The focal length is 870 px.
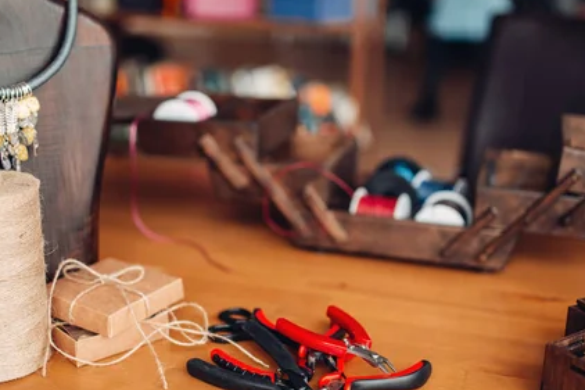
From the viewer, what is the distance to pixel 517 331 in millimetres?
1048

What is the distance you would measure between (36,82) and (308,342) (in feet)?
1.46

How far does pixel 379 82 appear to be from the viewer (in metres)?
4.76

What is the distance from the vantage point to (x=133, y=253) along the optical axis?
1.30 m

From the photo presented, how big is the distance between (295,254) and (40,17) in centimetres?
49

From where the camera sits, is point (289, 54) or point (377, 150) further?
point (289, 54)

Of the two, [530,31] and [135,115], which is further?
[530,31]

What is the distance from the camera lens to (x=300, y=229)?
127 cm

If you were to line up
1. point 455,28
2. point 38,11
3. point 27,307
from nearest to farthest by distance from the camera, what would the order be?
1. point 27,307
2. point 38,11
3. point 455,28

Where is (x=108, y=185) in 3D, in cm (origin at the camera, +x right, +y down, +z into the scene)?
(-34, -2, 162)

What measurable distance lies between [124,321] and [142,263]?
312 millimetres

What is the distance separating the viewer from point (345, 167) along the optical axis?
1451 millimetres

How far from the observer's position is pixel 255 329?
988mm

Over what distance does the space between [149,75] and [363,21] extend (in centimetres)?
100

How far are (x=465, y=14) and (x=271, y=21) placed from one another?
1.51 m

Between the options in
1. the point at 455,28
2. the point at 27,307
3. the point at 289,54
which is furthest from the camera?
the point at 289,54

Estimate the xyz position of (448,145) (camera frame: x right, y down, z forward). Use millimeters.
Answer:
(887, -283, 4948)

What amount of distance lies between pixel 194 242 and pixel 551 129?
0.88m

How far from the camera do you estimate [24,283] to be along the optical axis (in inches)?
34.7

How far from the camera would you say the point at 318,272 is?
121 centimetres

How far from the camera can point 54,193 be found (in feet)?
3.57

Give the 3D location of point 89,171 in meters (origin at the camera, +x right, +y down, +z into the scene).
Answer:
(-0.26, -0.03, 1.13)

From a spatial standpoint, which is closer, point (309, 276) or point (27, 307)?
point (27, 307)
